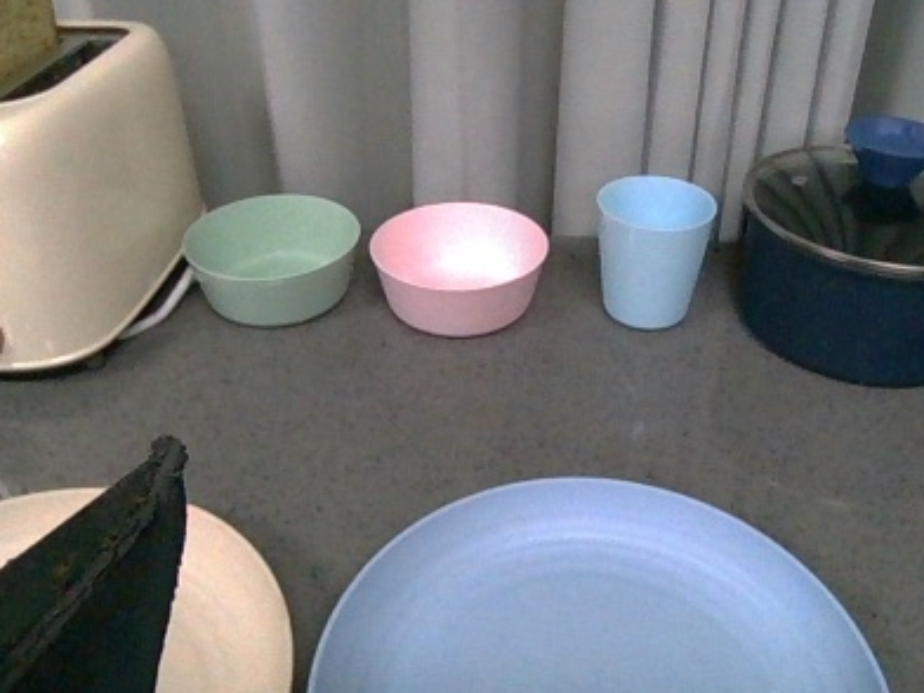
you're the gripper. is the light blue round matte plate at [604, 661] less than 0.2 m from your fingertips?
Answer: no
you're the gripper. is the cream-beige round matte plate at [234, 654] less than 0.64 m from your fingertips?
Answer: yes
